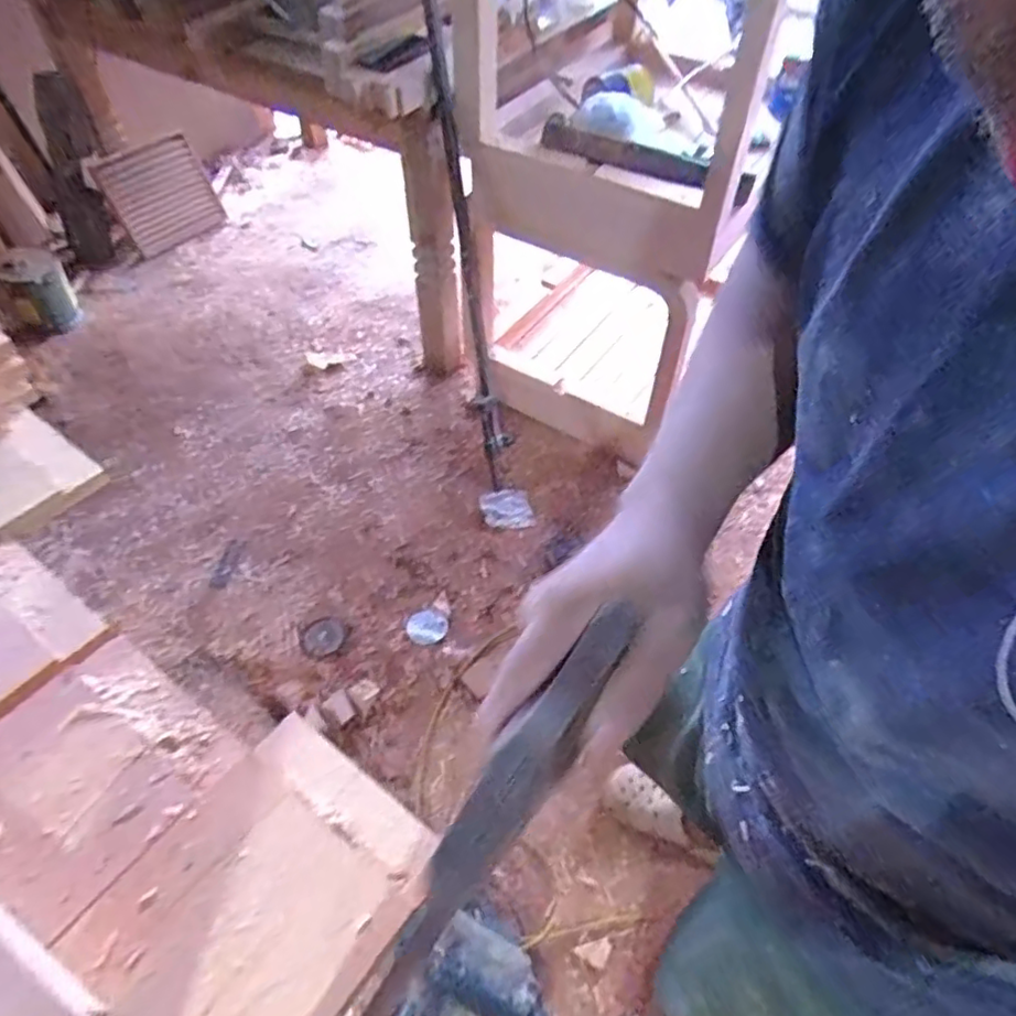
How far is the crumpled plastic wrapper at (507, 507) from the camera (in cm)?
163.2
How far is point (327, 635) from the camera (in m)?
1.406
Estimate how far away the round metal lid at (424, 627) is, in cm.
143.6
